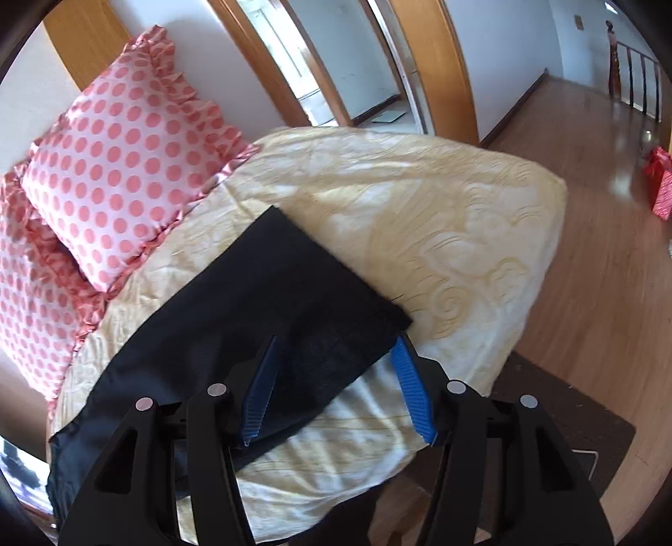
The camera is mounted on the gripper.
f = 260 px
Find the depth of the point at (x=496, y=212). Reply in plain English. Seen from the camera, the point at (x=496, y=212) lies at a depth of 0.14 m.
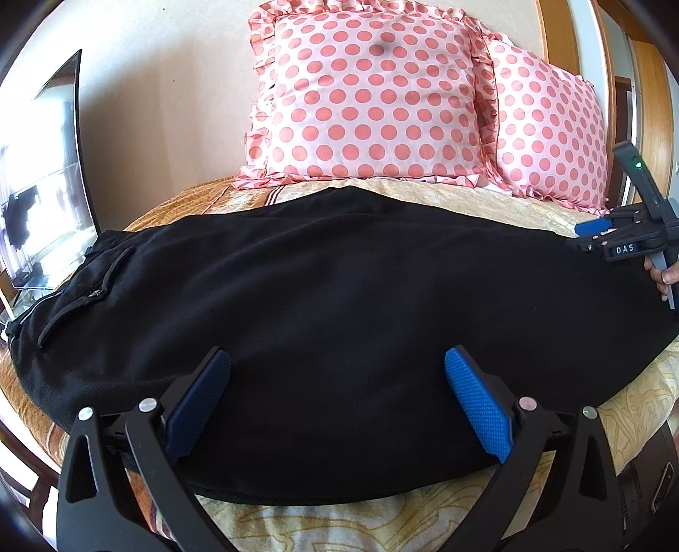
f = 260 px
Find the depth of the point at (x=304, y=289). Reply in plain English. Seen from the camera, the point at (x=304, y=289) lies at a depth of 0.14 m.
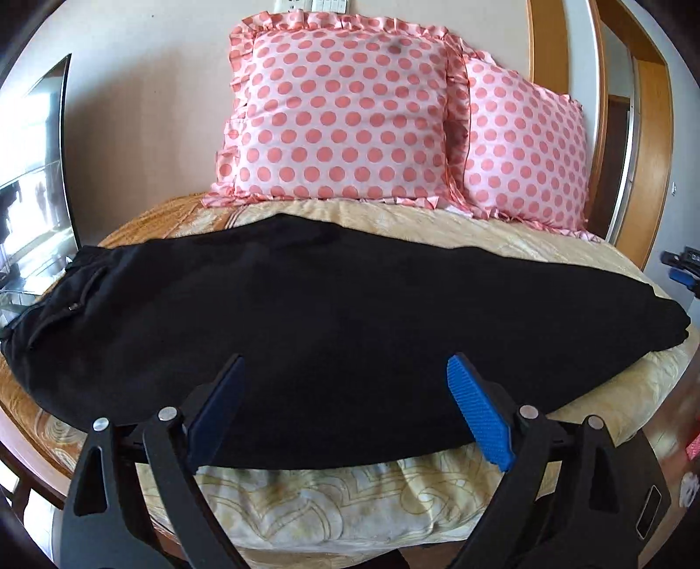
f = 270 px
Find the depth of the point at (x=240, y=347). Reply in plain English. Seen from the camera, the point at (x=240, y=347) lies at a depth of 0.15 m.
